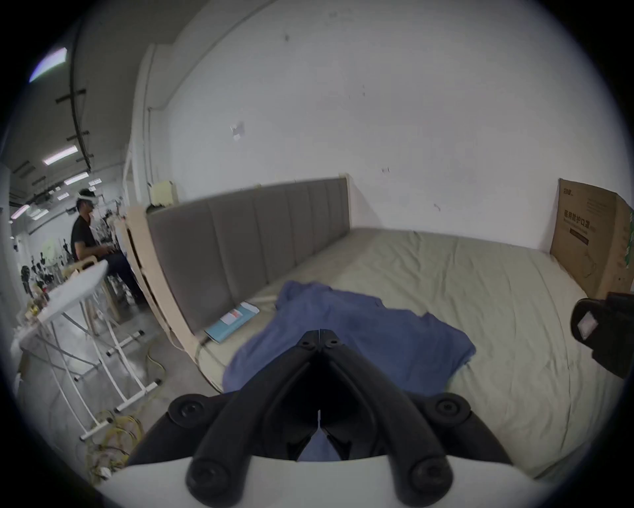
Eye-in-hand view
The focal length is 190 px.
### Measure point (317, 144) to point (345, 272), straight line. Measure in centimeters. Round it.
103 centimeters

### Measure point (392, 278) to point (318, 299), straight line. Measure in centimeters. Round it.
28 centimeters

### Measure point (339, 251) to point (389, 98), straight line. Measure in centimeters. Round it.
102 centimeters

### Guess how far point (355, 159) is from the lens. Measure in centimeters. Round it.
114 centimeters

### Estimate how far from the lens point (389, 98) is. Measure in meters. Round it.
0.85 meters

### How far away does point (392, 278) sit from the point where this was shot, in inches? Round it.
24 inches

